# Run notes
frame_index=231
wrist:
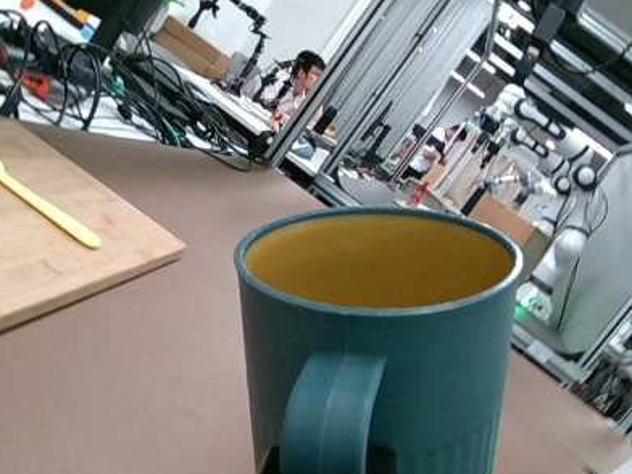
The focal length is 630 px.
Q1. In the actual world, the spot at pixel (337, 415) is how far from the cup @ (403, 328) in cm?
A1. 2.4 cm

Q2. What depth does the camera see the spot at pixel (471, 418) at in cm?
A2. 14.9 cm

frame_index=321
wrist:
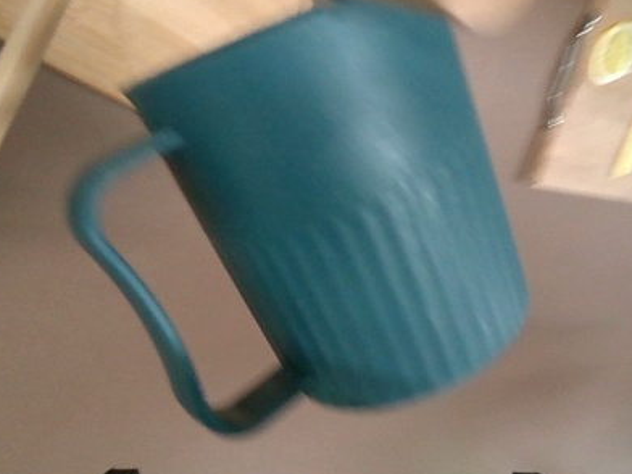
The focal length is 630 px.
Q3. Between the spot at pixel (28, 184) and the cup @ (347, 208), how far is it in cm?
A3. 27.1 cm

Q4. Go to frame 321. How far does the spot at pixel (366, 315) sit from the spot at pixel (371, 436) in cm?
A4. 56.6 cm

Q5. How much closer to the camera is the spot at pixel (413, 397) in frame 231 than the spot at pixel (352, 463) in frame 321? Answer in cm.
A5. 53.9 cm

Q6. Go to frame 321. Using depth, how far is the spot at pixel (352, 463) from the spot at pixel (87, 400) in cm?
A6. 33.8 cm

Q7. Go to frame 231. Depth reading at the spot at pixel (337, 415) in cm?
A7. 12.4 cm

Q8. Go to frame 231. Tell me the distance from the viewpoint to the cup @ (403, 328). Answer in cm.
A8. 13.4 cm

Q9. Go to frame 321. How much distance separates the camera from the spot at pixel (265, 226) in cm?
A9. 14.8 cm

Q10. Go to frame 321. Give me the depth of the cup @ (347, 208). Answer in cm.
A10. 14.1 cm

